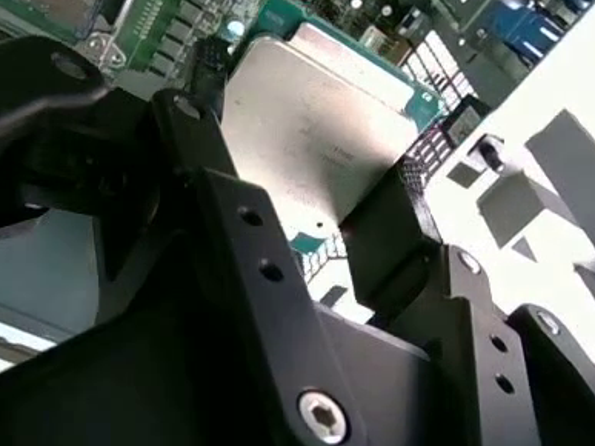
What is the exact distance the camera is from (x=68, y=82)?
0.102 meters

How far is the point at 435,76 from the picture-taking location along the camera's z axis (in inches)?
10.36

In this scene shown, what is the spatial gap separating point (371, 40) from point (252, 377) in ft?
0.874

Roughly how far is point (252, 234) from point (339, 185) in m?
0.069

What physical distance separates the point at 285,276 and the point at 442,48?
0.214 metres

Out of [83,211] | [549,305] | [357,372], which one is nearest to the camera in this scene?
[357,372]

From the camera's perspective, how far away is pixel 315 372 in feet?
0.238

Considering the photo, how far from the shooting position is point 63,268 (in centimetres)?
25.4

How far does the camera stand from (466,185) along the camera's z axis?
0.662 feet

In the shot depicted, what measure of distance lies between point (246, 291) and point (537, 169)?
35.3cm

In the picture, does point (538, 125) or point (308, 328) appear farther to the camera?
point (538, 125)

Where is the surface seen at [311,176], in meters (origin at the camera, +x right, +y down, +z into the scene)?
(0.003, -0.011, 0.152)

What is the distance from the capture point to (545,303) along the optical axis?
47.1cm

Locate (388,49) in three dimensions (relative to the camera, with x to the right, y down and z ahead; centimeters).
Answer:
(4.4, -8.5, 31.0)

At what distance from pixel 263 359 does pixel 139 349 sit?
16mm

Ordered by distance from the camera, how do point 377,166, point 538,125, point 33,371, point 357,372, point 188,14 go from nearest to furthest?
point 33,371 → point 357,372 → point 377,166 → point 538,125 → point 188,14

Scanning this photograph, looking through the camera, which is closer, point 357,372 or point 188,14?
point 357,372

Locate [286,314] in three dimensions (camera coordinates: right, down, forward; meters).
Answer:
(-0.001, 0.012, 0.078)

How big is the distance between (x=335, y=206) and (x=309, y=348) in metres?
0.084

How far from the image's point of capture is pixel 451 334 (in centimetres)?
10.6

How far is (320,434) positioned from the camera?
2.61 inches

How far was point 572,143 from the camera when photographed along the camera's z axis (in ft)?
1.137
